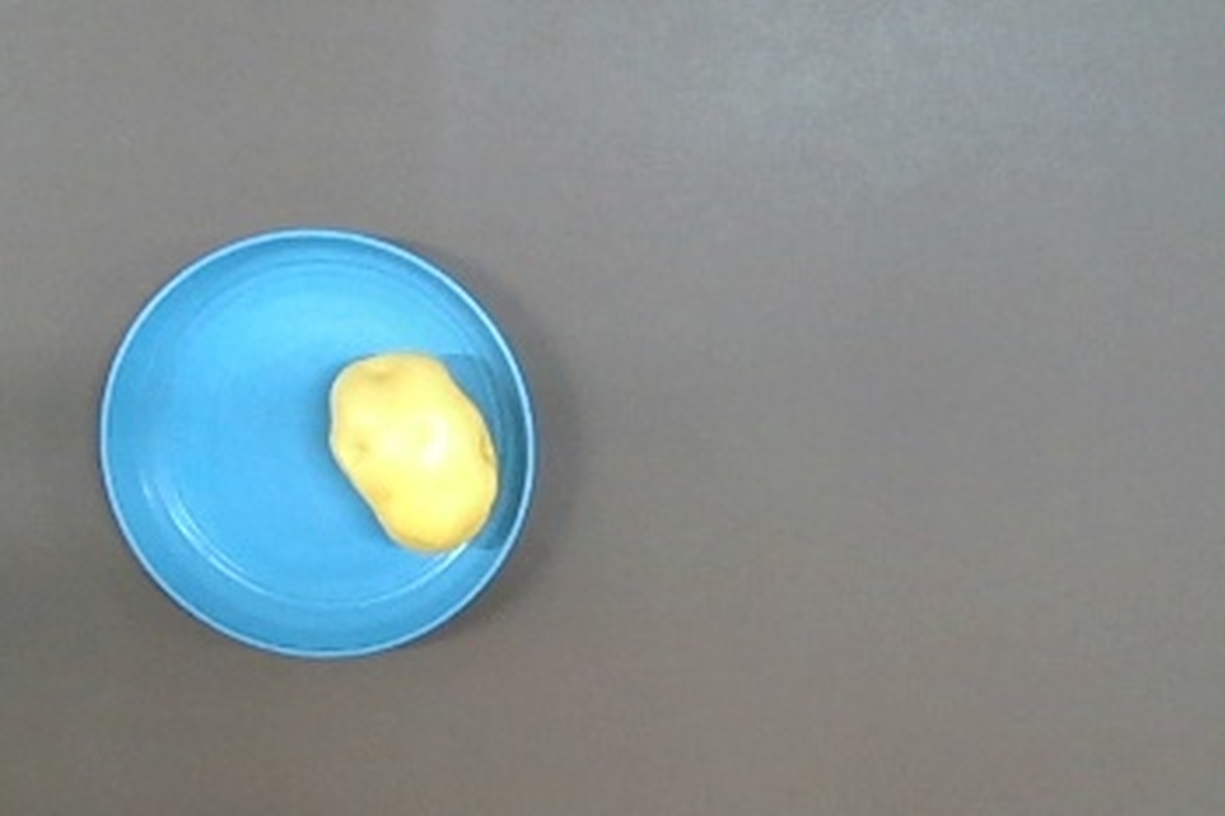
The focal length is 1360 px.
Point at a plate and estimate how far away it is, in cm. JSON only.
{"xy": [222, 516], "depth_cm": 64.3}
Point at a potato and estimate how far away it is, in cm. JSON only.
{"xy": [414, 446], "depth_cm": 59.1}
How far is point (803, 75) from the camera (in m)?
0.61
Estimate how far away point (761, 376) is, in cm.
63.9
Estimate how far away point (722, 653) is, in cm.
66.3
